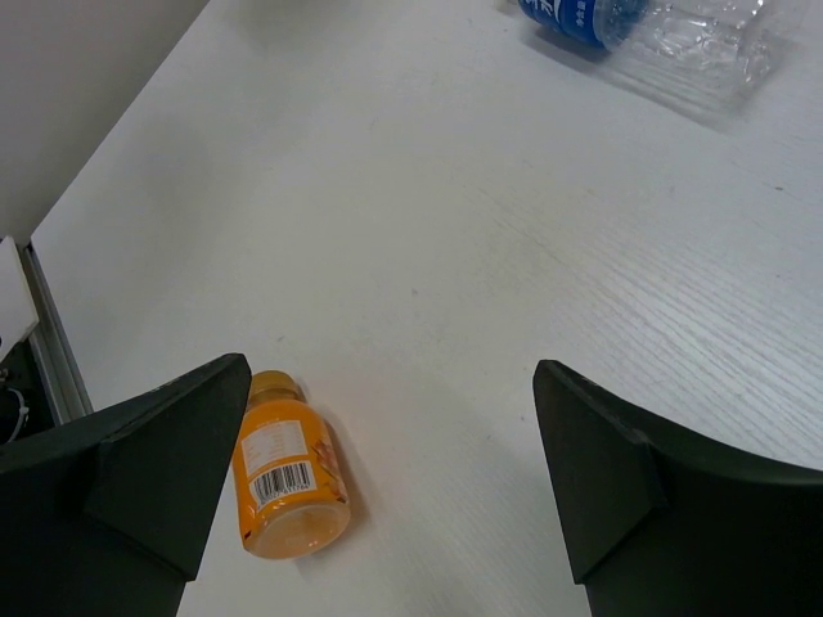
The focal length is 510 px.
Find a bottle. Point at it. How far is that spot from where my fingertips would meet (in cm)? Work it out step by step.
Where the fingertips would meet: pixel (390, 372), depth ≈ 14.9 cm
Bottle: pixel (292, 498), depth ≈ 27.3 cm
Forward = object depth - fingertip depth = 27.3 - 14.9 = 12.4 cm
Right of the fingertips ≈ -5.9 cm
Down from the fingertips ≈ 8.3 cm
Distance = sqrt(forward^2 + right^2 + down^2) = sqrt(12.4^2 + (-5.9)^2 + 8.3^2) = 16.0 cm
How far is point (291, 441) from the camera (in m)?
0.30
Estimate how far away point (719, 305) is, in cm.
26.6
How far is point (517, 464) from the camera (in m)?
0.29
